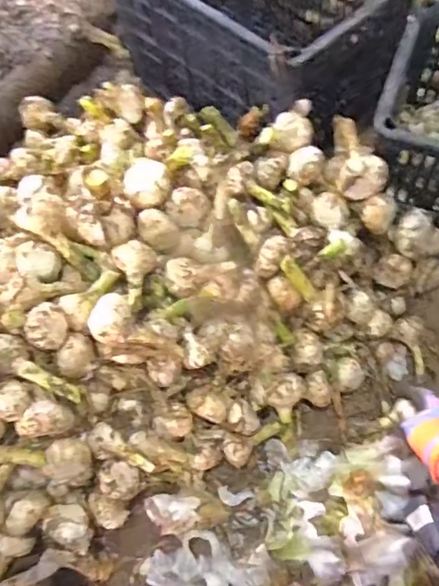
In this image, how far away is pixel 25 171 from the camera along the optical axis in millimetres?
808

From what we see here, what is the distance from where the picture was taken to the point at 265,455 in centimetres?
64.6

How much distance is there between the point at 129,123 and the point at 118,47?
0.220m

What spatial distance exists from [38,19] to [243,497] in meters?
0.841

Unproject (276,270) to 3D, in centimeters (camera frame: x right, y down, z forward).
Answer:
(7.6, -2.5, 64.3)

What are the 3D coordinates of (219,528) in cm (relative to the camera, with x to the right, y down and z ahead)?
(0.0, 30.7, 60.0)

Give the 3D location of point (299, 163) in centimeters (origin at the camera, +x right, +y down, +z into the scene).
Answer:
(11.3, -17.3, 69.3)

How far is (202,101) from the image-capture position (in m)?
0.898

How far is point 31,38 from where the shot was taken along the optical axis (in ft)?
2.937

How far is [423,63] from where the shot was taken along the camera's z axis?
78.5 centimetres

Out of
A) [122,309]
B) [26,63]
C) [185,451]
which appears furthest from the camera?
[26,63]

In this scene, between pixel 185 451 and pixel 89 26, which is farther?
pixel 89 26

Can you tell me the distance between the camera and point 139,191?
64.5 cm

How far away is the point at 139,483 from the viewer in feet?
2.007

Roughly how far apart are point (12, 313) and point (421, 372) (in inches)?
21.64

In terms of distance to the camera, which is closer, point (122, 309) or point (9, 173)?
point (122, 309)

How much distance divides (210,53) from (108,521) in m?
0.675

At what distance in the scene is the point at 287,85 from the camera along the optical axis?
68.4 centimetres

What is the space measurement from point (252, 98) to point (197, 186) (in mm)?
201

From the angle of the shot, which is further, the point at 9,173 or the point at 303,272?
the point at 9,173

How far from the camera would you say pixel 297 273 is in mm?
625

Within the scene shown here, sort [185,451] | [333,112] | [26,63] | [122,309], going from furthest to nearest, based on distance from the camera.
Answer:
[26,63] → [333,112] → [185,451] → [122,309]

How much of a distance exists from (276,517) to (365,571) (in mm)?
127
